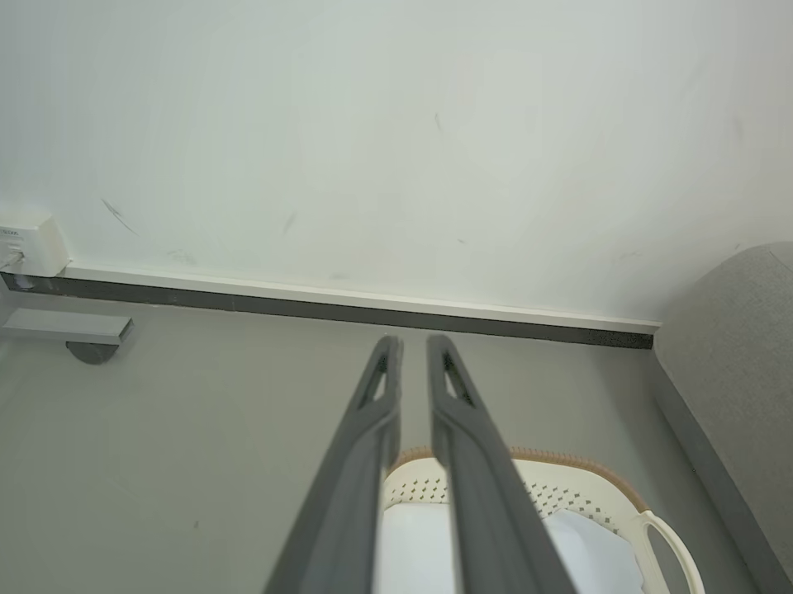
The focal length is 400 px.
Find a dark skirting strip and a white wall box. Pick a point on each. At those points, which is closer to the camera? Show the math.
Dark skirting strip: pixel (339, 309), depth: about 74.7 cm
White wall box: pixel (23, 241), depth: about 58.6 cm
Comparison: 58.6 < 74.7
Answer: white wall box
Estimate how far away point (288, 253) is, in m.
0.67
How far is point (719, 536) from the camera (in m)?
0.55
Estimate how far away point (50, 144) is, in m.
0.54
